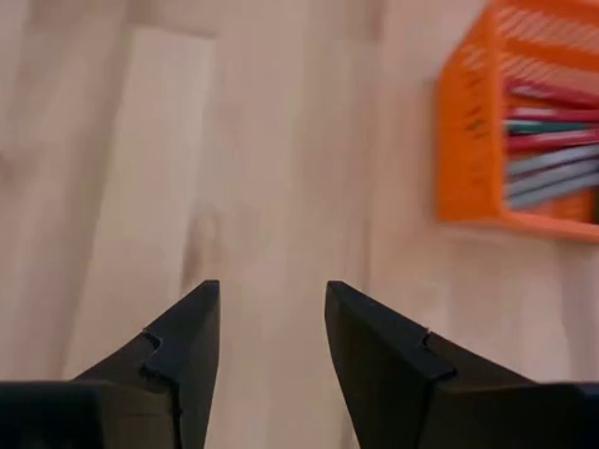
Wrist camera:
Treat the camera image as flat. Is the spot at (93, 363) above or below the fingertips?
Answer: below
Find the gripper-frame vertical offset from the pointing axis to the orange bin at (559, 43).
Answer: up 7.2 cm
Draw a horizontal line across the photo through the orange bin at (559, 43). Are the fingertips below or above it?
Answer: below
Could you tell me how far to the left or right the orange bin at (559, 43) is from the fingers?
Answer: right 15.4 cm
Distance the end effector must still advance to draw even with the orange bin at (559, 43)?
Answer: 13.3 cm
